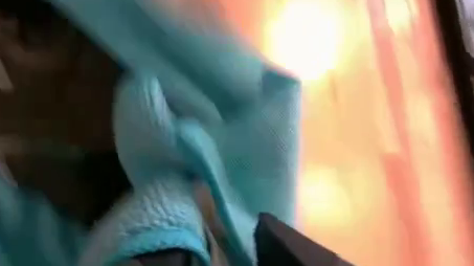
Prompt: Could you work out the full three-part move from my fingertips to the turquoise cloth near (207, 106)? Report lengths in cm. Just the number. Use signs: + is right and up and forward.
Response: (-0.8, +3.0, +6.0)

